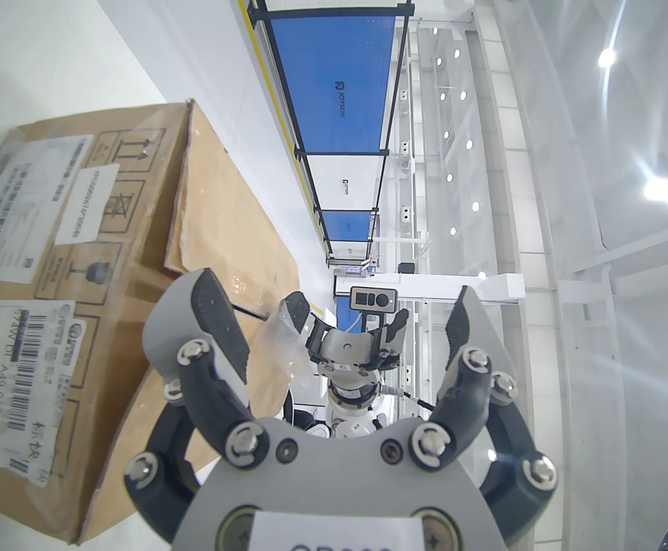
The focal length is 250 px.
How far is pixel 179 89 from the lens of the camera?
112.4 cm

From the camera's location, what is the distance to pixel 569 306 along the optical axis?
14.848 feet

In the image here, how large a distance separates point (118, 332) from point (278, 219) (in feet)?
8.815

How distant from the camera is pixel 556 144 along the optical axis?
14.558 feet

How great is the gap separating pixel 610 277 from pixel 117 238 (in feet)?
18.506

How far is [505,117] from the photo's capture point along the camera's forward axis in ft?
17.176

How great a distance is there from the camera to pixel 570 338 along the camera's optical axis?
4514 millimetres

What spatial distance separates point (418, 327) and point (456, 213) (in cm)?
333.2

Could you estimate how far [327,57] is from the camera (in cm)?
197.7

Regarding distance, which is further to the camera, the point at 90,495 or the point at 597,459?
the point at 597,459

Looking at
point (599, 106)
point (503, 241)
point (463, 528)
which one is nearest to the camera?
point (463, 528)

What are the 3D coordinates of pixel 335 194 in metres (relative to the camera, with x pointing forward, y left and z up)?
(3.826, 0.071, 1.253)

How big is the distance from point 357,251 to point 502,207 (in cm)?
348.2

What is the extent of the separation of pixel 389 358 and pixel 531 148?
6.878 metres

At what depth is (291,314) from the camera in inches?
10.23

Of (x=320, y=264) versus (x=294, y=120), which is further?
(x=320, y=264)

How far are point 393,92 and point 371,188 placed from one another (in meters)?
1.435

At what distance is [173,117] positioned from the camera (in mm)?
148

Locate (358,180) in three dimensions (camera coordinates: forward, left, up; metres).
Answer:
(3.465, -0.247, 1.332)

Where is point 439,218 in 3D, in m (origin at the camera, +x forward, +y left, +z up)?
(6.686, -2.661, 1.545)

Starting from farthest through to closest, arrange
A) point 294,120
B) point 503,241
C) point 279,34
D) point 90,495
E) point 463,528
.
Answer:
point 503,241
point 294,120
point 279,34
point 90,495
point 463,528

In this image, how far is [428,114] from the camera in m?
6.793

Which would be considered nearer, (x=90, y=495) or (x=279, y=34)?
(x=90, y=495)
